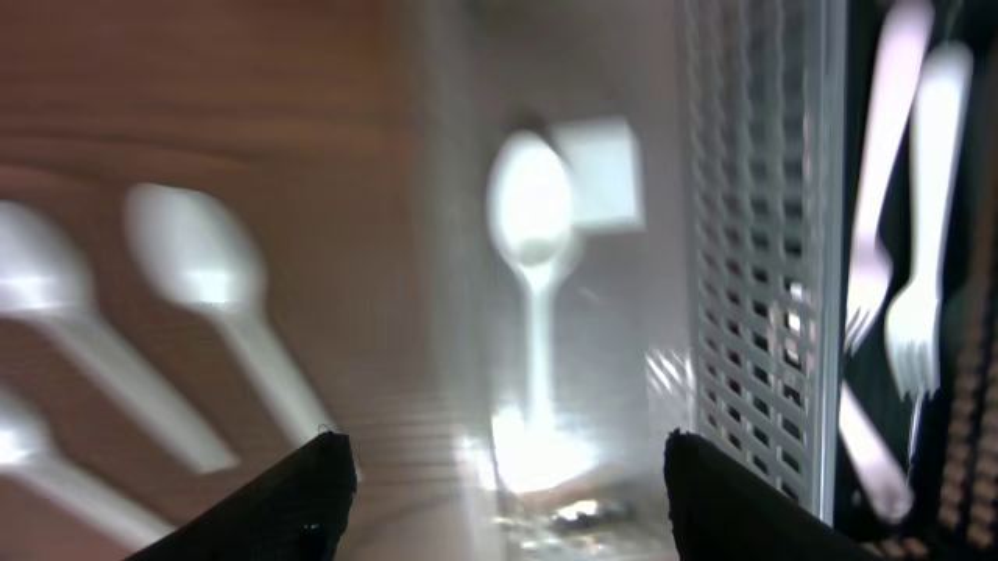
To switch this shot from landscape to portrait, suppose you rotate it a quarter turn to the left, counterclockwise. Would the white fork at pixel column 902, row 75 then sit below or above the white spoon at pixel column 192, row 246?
above

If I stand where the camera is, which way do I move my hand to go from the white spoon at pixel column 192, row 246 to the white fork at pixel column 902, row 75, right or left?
right

